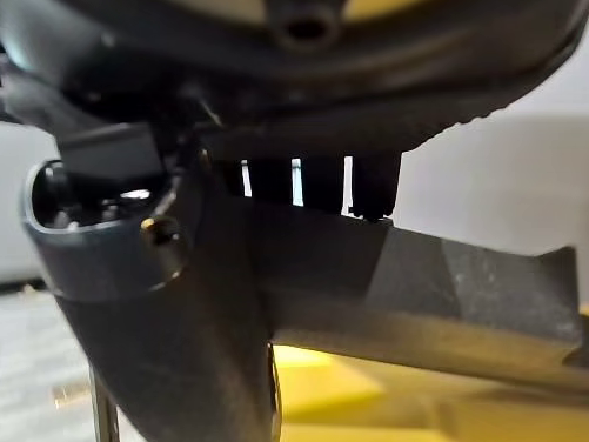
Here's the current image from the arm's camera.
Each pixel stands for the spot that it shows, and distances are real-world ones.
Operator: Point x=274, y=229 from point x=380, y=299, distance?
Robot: about 0.03 metres
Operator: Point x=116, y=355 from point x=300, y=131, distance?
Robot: about 0.05 metres
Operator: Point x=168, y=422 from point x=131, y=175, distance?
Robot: about 0.05 metres
